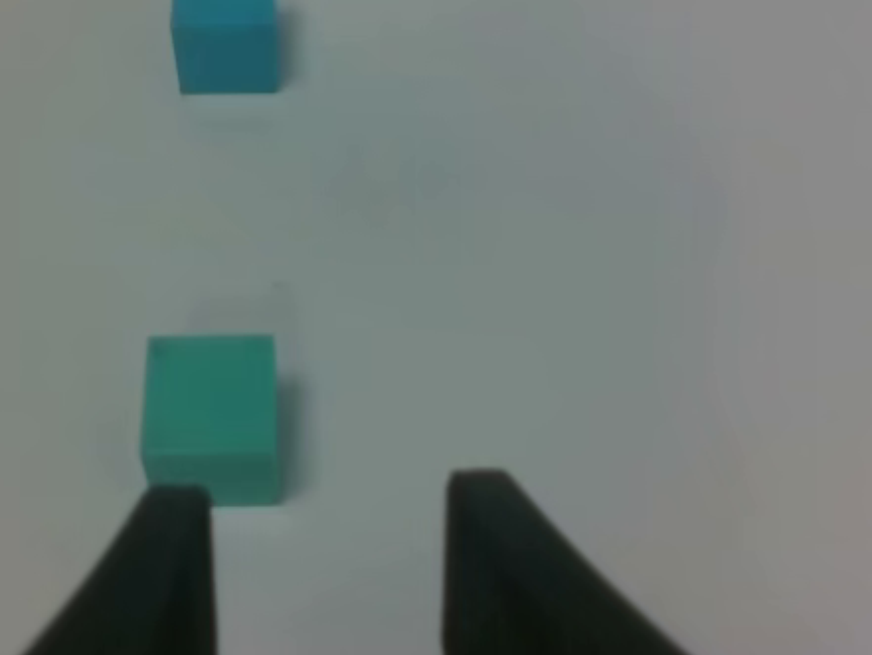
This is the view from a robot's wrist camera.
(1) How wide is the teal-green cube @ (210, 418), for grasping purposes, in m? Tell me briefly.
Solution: Side to side, the width of the teal-green cube @ (210, 418) is about 0.04 metres.
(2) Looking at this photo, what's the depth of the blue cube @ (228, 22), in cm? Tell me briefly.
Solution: Seen from the camera, the blue cube @ (228, 22) lies at a depth of 45 centimetres.
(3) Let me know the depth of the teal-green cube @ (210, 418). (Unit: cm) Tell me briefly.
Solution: The teal-green cube @ (210, 418) lies at roughly 35 centimetres from the camera.
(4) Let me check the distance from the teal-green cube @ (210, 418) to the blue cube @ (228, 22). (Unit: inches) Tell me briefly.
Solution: distance from the teal-green cube @ (210, 418) to the blue cube @ (228, 22) is roughly 7 inches
